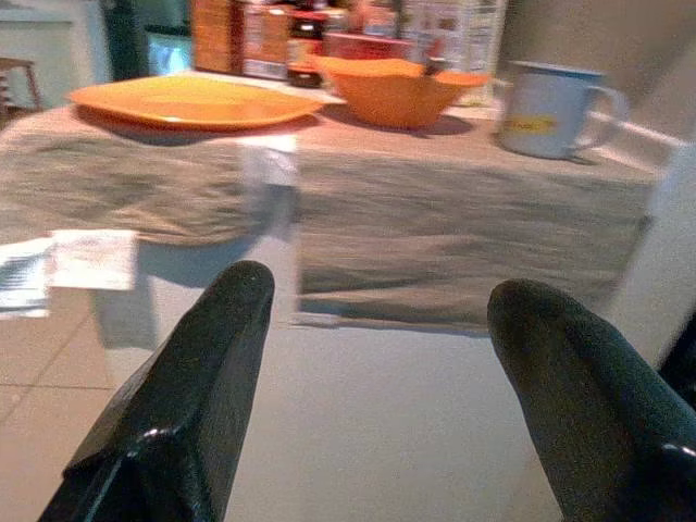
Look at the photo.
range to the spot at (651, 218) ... 0.406 m
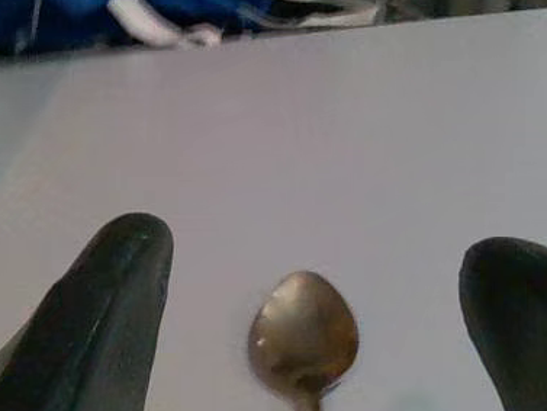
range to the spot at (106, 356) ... 0.069 m
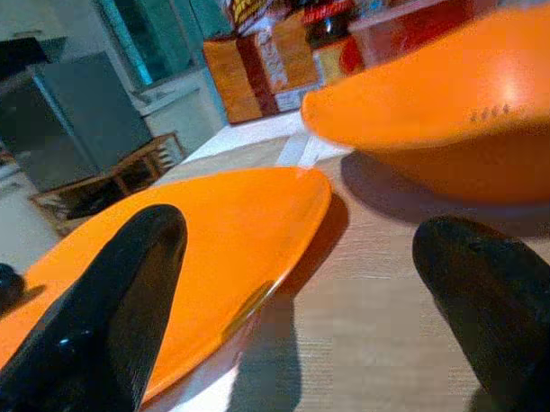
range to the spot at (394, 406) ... 0.100 m
